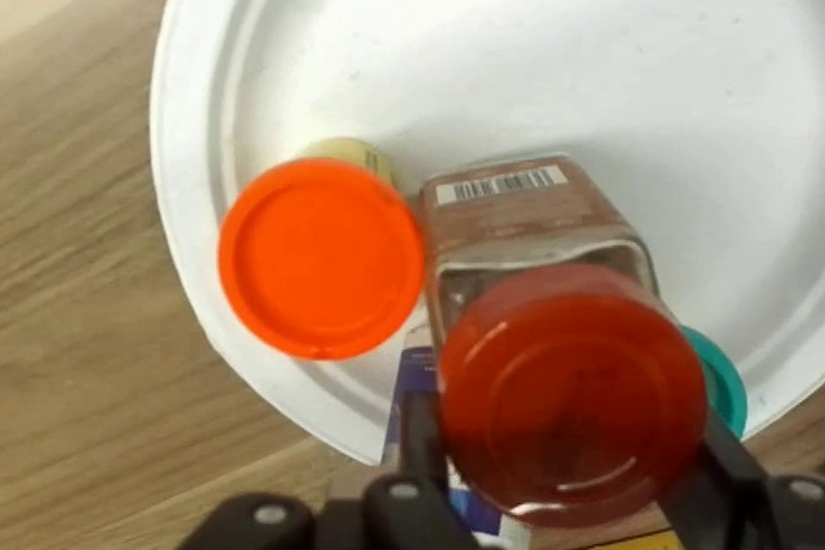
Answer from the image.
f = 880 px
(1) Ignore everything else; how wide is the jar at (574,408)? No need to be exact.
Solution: approx. 4 cm
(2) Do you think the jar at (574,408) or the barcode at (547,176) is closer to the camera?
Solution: the jar
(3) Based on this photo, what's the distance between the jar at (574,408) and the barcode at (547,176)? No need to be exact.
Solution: approx. 9 cm
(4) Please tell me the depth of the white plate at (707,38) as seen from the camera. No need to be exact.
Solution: approx. 24 cm
